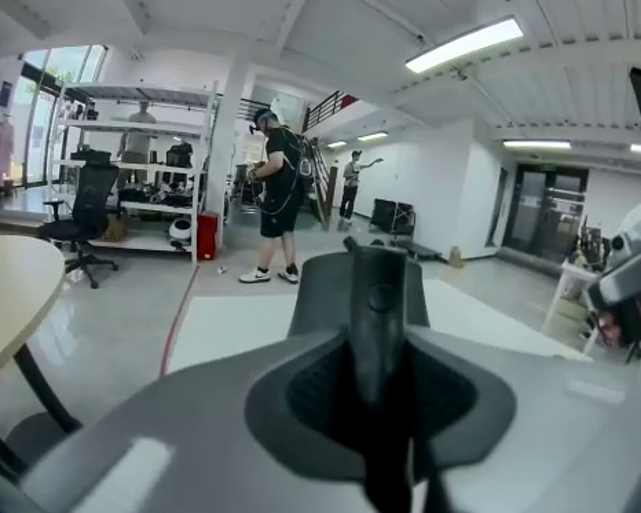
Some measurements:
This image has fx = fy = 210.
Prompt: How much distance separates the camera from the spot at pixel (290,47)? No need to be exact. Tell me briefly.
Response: Maybe 2.0 m.

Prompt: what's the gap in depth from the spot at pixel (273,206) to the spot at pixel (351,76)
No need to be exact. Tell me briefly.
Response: It's 0.6 m farther away.

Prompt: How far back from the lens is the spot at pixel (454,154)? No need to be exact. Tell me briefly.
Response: Roughly 2.9 m from the viewpoint.

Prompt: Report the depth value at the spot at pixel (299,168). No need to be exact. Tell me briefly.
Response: It's 1.8 m away.

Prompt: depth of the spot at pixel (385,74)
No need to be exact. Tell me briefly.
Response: Depth: 2.2 m.

